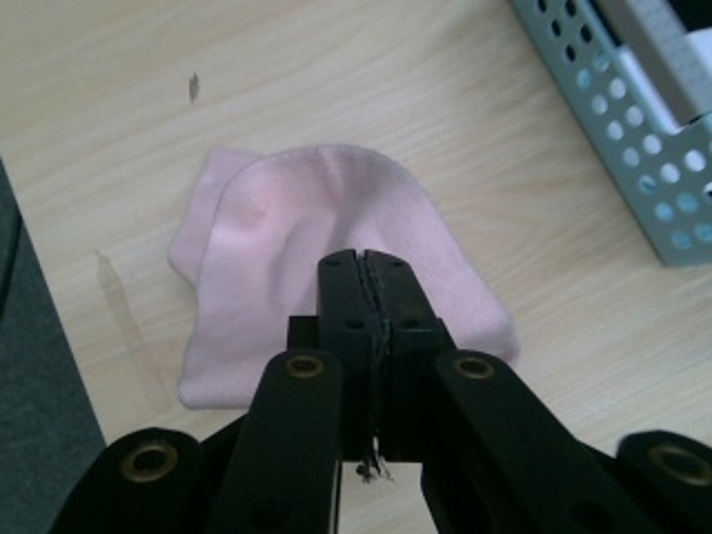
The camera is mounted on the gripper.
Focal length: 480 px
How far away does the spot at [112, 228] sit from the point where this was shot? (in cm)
24.5 cm

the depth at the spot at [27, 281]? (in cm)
84.8 cm

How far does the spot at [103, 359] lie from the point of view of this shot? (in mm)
235 mm

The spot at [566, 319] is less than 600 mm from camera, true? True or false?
true

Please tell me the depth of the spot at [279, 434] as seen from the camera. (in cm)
5.9 cm

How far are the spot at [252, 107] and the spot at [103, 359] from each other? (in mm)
154 mm

